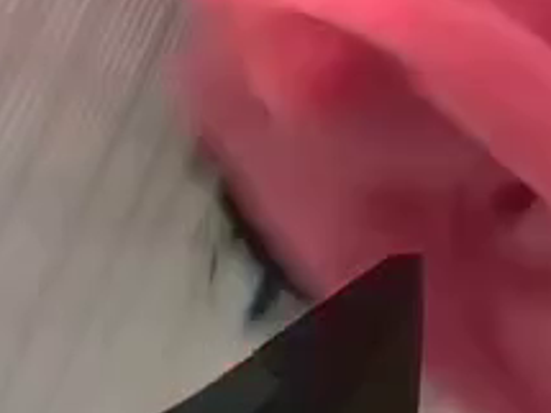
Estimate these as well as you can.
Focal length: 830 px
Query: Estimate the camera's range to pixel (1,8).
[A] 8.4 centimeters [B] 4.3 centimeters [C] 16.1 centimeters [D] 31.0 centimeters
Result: C
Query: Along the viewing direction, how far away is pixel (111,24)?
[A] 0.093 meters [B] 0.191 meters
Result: B
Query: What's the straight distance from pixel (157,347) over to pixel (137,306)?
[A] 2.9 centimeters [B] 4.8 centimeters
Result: A
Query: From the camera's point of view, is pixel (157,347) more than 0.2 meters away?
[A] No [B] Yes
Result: B
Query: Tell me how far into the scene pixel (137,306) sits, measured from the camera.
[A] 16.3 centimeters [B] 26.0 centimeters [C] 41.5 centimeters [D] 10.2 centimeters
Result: B
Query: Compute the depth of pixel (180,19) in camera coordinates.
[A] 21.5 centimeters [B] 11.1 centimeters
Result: A
